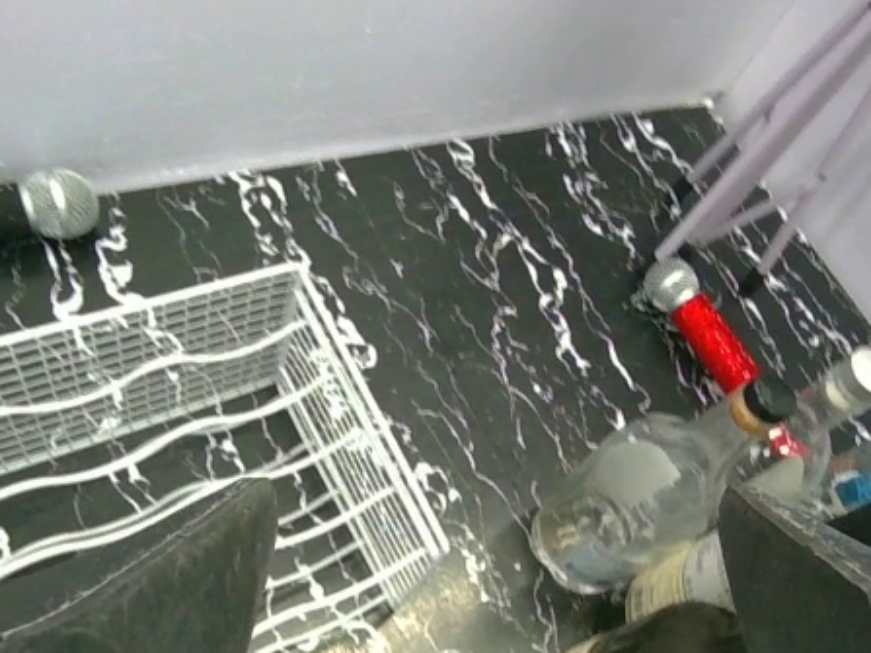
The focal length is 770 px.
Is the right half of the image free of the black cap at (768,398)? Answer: no
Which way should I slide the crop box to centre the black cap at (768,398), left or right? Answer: right
